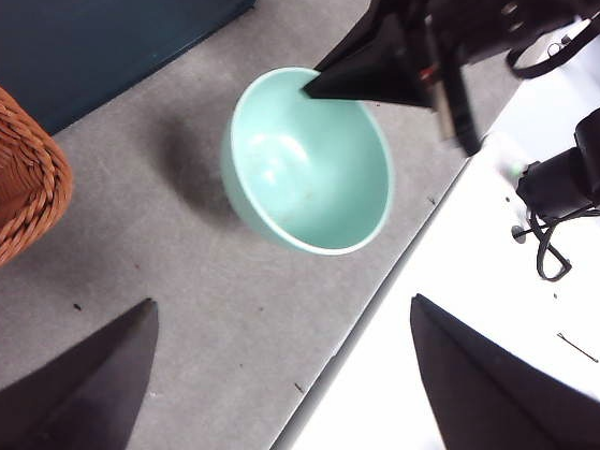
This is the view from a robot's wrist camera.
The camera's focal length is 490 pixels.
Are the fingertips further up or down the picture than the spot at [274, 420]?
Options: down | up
up
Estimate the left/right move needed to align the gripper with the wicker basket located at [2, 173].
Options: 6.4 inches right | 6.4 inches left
6.4 inches left
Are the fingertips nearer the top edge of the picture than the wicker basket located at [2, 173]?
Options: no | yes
no
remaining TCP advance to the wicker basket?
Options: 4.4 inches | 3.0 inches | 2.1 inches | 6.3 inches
6.3 inches
